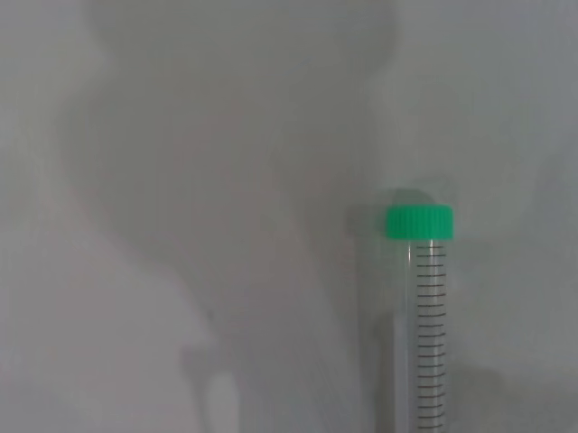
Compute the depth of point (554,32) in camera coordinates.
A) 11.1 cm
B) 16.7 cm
B) 16.7 cm
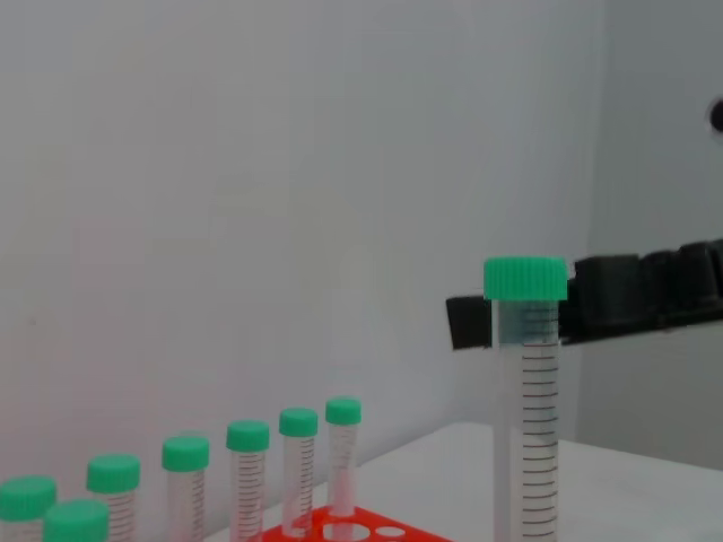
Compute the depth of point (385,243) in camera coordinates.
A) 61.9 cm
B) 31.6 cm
A) 61.9 cm
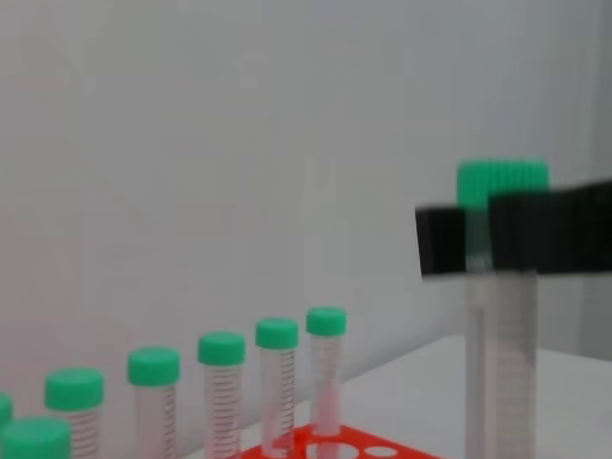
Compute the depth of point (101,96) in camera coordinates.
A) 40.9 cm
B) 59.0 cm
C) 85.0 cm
A) 40.9 cm
